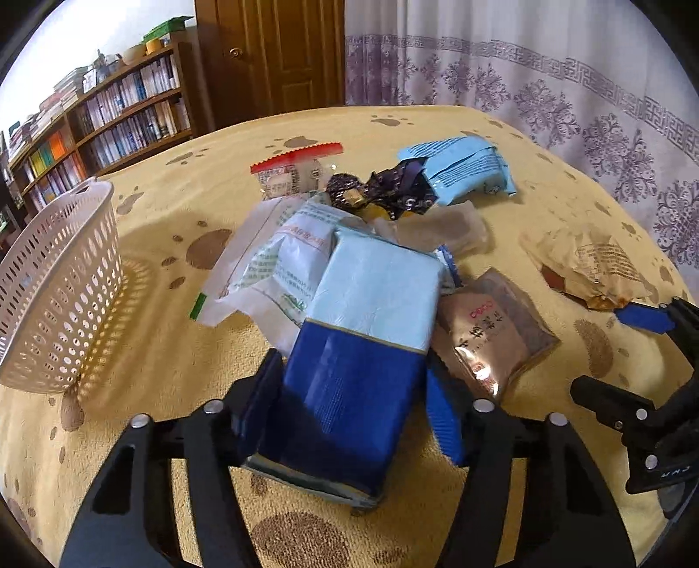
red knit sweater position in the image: red knit sweater not found
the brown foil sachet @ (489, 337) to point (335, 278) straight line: 7.7 centimetres
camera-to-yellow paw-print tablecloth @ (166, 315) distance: 14.2 centimetres
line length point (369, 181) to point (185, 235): 15.2 centimetres
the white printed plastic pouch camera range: 13.6 centimetres
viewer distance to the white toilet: white toilet not found
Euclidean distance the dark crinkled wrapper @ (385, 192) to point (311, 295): 6.8 centimetres
